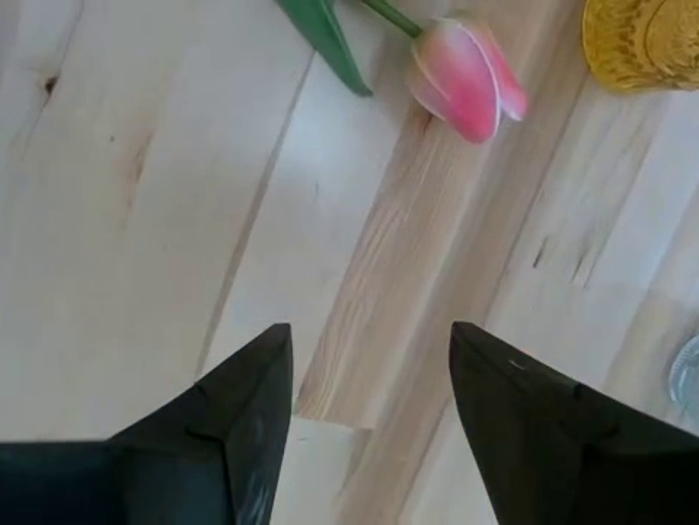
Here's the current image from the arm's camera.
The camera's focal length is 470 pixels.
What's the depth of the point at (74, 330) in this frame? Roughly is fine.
0.16 meters.
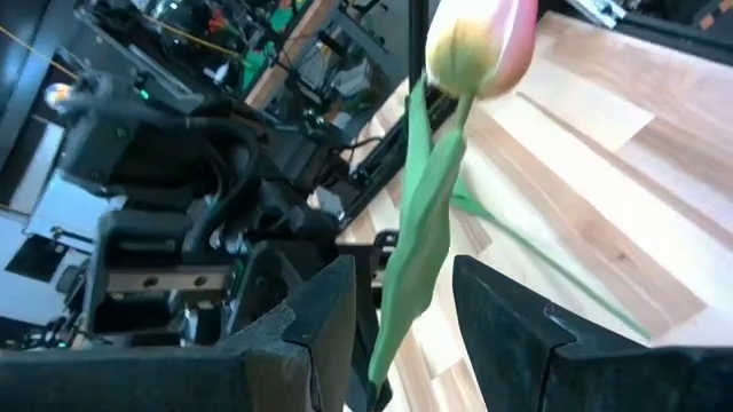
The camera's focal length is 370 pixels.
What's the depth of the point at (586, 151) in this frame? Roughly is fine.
0.35 meters.
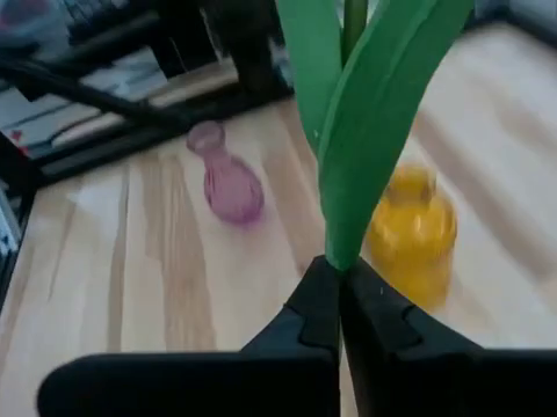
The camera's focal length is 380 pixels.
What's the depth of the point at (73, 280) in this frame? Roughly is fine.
0.42 meters.
